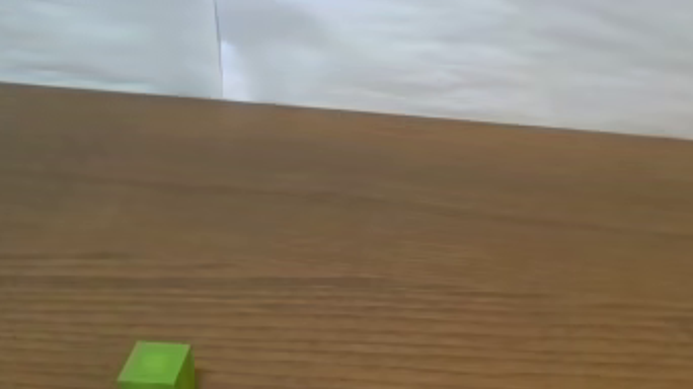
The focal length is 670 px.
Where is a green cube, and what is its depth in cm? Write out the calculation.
Position in the image: (155, 379)
Edges: (116, 381), (195, 381)
Apparent span = 195 - 116 = 79 px
Physical span ≈ 3.5 cm
Depth = focal length · physical span / apparent span = 670 · 3.5 / 79 = 29.7 cm
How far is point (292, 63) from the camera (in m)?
0.62
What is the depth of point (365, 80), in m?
0.62
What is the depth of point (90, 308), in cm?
38.2
